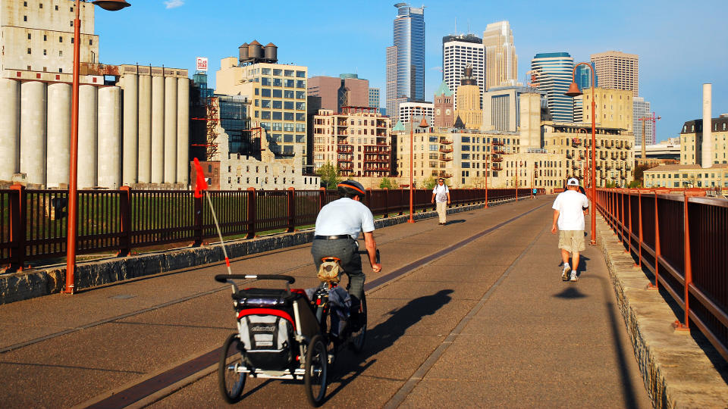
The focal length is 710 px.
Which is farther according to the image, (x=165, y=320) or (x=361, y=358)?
(x=165, y=320)

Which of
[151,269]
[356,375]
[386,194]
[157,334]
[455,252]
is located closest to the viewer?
[356,375]

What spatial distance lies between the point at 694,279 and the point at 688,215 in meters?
0.68

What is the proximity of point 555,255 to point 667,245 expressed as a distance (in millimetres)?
10121

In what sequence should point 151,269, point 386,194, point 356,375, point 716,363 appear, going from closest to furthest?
1. point 716,363
2. point 356,375
3. point 151,269
4. point 386,194

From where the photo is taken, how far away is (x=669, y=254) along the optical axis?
338 inches

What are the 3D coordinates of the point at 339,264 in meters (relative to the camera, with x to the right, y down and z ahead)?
(-0.24, 0.59, 6.91)

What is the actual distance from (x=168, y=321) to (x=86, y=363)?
88.3 inches

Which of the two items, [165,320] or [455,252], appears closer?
[165,320]

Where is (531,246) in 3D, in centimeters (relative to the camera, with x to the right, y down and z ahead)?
(515, 129, 2178)

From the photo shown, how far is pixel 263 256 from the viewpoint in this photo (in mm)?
18359

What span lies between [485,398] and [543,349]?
201cm

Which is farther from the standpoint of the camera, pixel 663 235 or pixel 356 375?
pixel 663 235

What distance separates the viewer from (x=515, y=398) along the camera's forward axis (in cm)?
594

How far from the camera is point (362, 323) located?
7.27m

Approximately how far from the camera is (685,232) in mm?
6777

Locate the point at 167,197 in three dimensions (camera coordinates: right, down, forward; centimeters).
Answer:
(-454, -17, 1642)

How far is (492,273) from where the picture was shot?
48.8ft

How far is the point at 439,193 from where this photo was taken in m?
32.3

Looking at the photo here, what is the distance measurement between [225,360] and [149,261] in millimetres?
9150

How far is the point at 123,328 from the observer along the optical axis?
876cm

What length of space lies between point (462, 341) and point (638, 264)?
5699 mm

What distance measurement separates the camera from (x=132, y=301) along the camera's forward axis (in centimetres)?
1095
